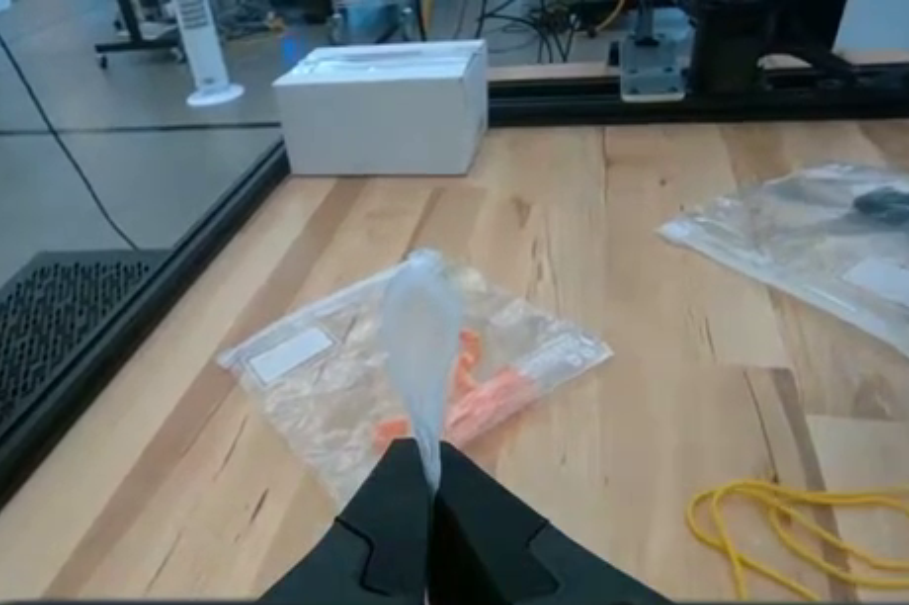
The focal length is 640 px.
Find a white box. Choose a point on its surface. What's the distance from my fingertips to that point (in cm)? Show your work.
Where the fingertips would meet: at (428, 474), depth ≈ 11.0 cm
White box: at (384, 101), depth ≈ 49.7 cm
Forward = object depth - fingertip depth = 49.7 - 11.0 = 38.7 cm
Right of the fingertips ≈ 0.2 cm
Down from the fingertips ≈ -22.1 cm
Straight-line distance = √(forward² + right² + down²) = √(38.7² + 0.2² + (-22.1)²) = 44.6 cm
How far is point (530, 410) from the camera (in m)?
0.314
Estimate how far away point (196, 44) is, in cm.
302.8
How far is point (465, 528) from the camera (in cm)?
7.4
